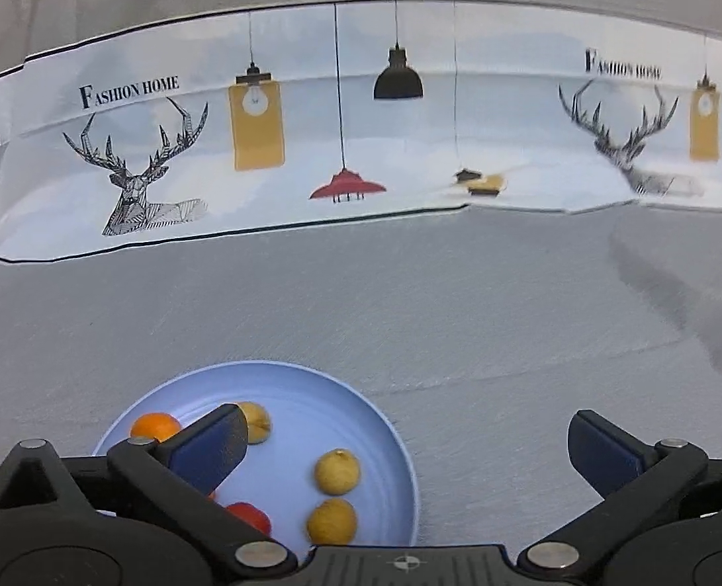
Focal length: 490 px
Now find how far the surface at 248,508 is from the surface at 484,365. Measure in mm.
190 mm
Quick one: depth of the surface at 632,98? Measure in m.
0.547 m
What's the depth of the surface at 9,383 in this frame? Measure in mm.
331 mm
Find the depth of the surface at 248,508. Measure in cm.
23.8 cm
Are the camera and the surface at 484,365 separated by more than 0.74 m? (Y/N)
N
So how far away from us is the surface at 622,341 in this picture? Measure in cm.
34.6 cm
